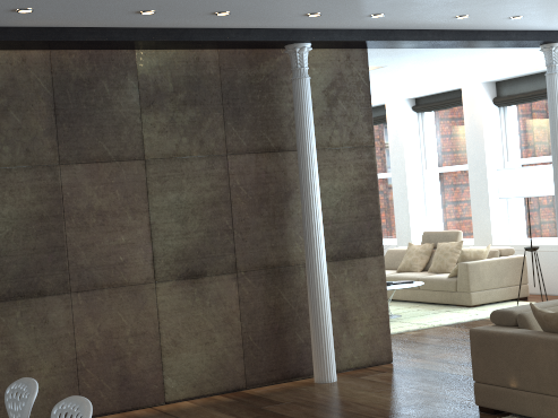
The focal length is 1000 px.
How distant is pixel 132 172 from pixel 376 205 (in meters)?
2.40

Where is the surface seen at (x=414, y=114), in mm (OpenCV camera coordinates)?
(2157, -1505, 16131)

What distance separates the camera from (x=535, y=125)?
1405cm

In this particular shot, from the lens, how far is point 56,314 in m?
7.68

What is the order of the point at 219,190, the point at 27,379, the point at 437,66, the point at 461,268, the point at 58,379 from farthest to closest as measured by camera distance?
the point at 461,268, the point at 437,66, the point at 219,190, the point at 58,379, the point at 27,379

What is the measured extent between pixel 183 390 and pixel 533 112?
7.79m

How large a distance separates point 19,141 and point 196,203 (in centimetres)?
156

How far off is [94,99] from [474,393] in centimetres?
365

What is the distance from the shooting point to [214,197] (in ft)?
27.6

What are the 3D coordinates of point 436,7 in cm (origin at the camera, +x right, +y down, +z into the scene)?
(123, -159, 796)

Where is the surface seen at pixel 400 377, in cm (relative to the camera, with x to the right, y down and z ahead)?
(102, 143, 854)

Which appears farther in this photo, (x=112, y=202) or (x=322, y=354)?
(x=322, y=354)

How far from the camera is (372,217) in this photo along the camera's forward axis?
9218mm

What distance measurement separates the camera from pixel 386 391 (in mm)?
8013

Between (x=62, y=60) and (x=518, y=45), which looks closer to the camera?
(x=62, y=60)

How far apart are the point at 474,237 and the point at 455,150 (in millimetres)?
1532

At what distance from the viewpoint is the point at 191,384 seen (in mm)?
8248

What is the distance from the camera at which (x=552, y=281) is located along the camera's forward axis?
44.3 ft

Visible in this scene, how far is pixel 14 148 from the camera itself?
24.8 feet

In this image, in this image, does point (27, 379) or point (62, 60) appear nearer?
point (27, 379)

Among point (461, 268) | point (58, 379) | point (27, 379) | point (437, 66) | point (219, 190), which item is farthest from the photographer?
point (461, 268)

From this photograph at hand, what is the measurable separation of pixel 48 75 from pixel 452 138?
902 cm

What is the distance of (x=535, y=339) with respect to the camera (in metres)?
6.51
